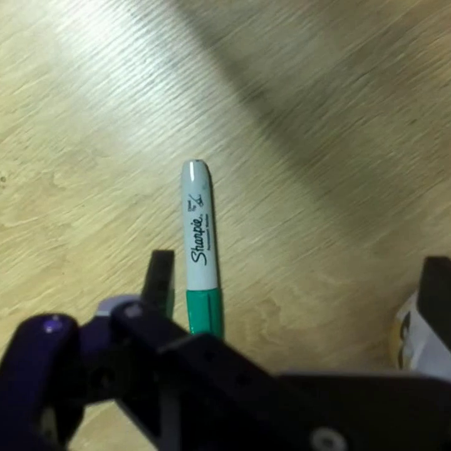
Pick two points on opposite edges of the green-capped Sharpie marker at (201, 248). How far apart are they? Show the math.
True size ≈ 2.3 cm
Opposite edges: (184, 250), (217, 248)
Size in the image = √((217 - 184)² + (250 - 248)²) = 33 px
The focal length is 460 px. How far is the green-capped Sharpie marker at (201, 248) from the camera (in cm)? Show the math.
Depth = focal length × true size / size in the image = 460 × 2.3 / 33 = 32.1 cm
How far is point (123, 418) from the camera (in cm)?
33.9
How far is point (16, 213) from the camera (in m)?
0.332
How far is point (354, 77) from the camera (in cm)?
30.5
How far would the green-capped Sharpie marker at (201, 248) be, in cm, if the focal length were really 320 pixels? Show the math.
Depth = focal length × true size / size in the image = 320 × 2.3 / 33 = 22.3 cm
